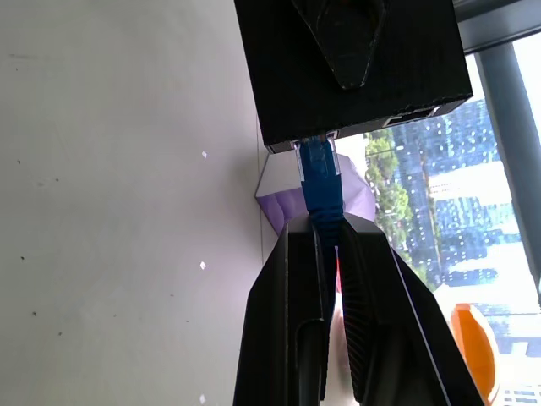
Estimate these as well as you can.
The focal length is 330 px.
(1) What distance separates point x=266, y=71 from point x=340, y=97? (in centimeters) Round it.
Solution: 2
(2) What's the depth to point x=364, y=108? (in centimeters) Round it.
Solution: 8
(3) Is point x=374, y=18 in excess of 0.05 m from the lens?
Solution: Yep
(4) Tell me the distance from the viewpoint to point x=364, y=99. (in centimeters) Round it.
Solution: 8
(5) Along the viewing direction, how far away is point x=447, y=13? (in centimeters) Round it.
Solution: 8
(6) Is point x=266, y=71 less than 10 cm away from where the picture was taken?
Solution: Yep
